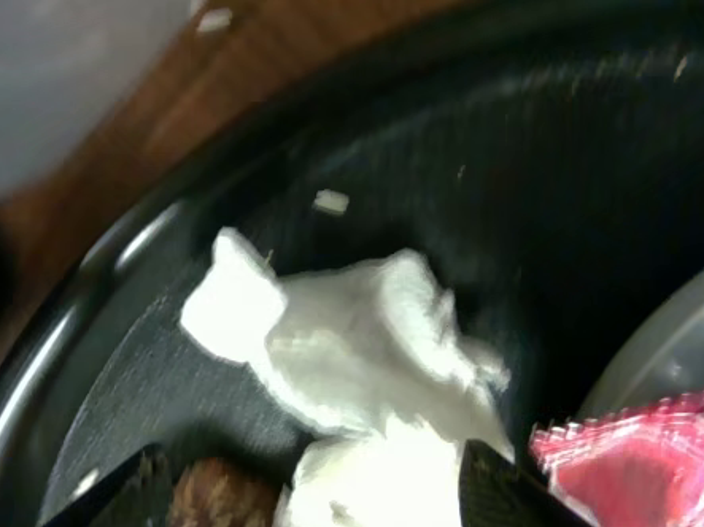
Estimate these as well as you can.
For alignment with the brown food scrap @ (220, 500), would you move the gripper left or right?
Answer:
Left
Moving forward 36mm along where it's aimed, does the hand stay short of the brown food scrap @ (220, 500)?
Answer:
No
